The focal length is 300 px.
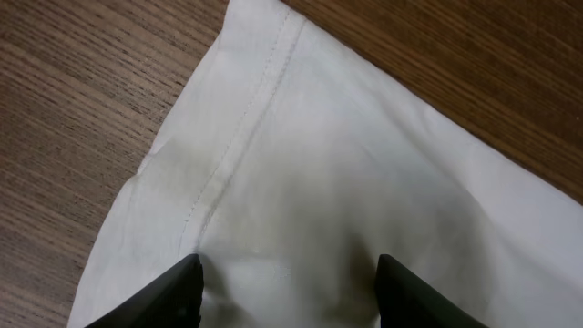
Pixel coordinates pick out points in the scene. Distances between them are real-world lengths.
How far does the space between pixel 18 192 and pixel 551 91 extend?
20.5 centimetres

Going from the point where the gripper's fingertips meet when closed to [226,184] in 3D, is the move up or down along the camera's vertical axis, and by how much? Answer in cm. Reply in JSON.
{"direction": "up", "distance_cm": 2.7}

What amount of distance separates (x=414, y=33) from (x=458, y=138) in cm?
4.4

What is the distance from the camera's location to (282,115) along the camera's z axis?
0.109 m

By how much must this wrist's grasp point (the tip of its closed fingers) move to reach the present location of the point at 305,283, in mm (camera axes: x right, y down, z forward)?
(6, 10, 14)

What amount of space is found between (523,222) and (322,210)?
0.080m

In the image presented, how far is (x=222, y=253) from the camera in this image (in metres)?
0.106

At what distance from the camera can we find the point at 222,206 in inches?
4.15

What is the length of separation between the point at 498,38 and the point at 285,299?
132mm

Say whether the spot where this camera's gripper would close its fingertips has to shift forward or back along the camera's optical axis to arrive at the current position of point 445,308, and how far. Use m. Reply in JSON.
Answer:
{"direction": "back", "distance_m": 0.034}

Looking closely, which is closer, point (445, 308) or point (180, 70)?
point (445, 308)

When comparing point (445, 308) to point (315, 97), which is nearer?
point (445, 308)

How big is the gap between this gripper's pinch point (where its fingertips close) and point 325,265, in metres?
0.020

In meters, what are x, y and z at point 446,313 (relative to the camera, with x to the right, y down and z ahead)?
(0.031, 0.030, 0.059)

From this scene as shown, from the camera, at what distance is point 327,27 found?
112 millimetres

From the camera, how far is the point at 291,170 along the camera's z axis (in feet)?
0.359

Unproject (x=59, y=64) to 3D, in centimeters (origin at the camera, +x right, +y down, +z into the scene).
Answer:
(-8.2, -3.6, 10.3)

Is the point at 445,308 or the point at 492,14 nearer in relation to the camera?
the point at 445,308

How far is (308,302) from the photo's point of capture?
4.29 inches

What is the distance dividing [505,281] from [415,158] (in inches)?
2.41

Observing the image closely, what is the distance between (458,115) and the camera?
4.55 inches

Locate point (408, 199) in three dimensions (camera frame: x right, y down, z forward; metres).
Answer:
(0.044, 0.013, 0.112)

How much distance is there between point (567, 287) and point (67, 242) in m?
0.190

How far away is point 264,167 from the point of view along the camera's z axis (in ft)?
0.356

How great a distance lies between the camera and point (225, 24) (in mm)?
108
